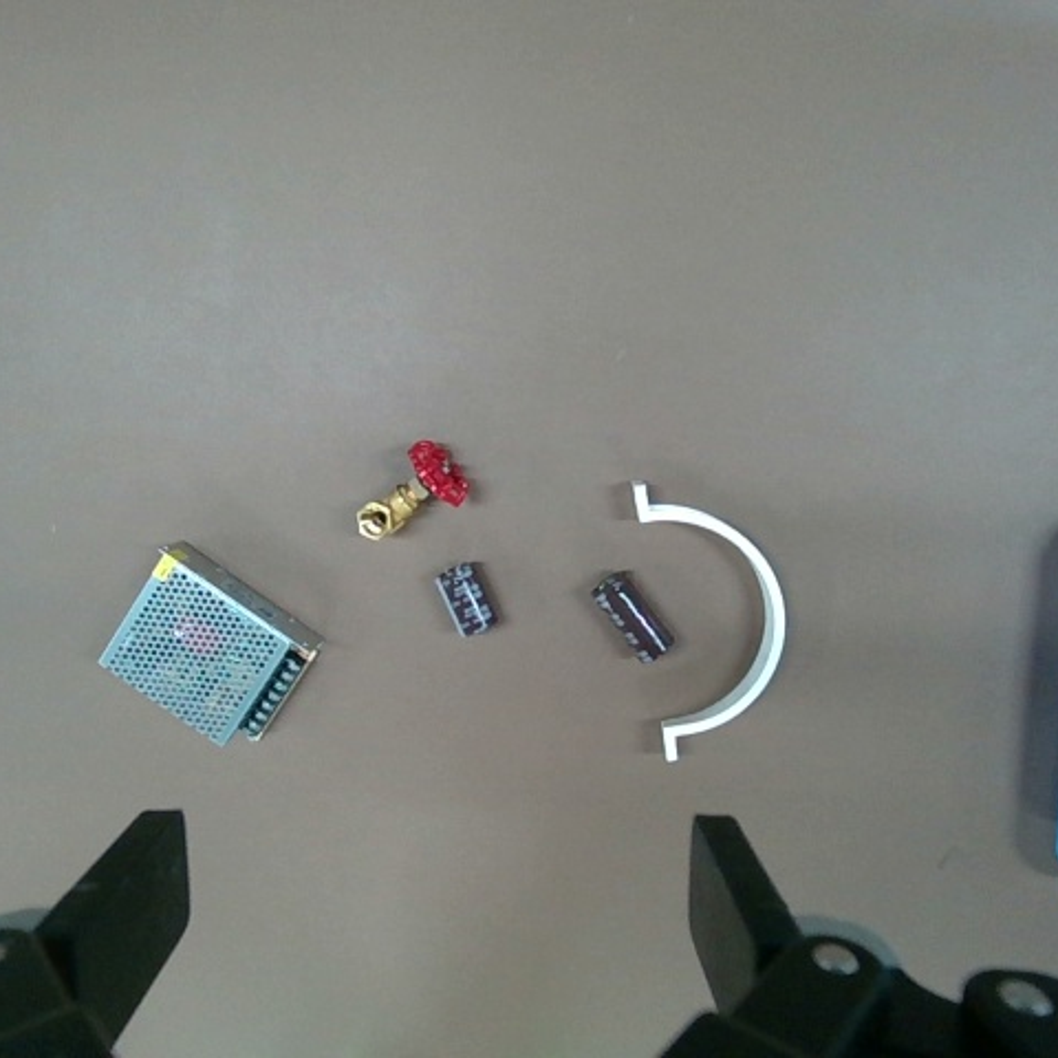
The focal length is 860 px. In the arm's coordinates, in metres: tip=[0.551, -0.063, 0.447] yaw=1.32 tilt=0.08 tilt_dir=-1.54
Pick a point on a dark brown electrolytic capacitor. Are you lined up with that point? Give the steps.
Dark brown electrolytic capacitor: at (620, 600)
Where the gripper would land: (525, 554)
Gap right in the image ≈ 0.066 m
Gap up in the image ≈ -0.031 m
Image right, in the arm's axes = (cos(yaw), sin(yaw)) = (cos(1.32), sin(1.32)) = (0.248, 0.969)
Image up, in the arm's axes = (-sin(yaw), cos(yaw)) = (-0.969, 0.248)
Move = gap right * image right + gap up * image up = 0.066 * (0.248, 0.969) + (-0.031) * (-0.969, 0.248) = (0.046, 0.056) m
Target = tip + move = (0.551, -0.063) + (0.046, 0.056) = (0.597, -0.007) m
Length of the move = sqrt(0.046^2 + 0.056^2) = 0.072 m
Lined up (within 0.02 m)? 0.072 >= 0.02, so no
